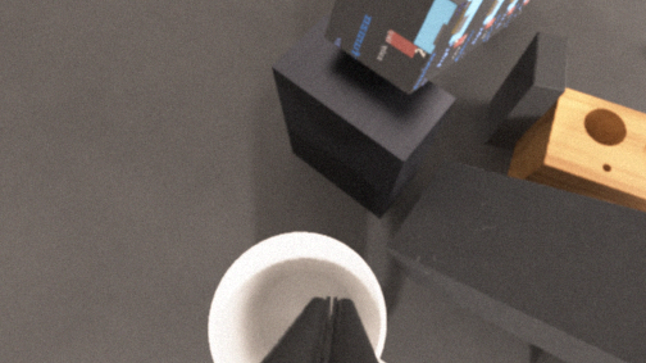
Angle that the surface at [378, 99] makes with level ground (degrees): 0
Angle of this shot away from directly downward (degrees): 21
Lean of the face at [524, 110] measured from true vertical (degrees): 0
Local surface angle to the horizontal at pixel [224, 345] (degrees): 86
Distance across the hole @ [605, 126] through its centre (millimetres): 25
